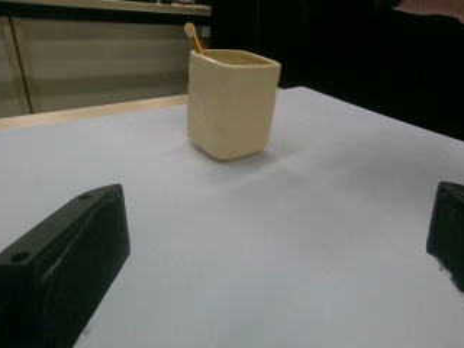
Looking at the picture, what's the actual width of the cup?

It's about 3.9 in across.

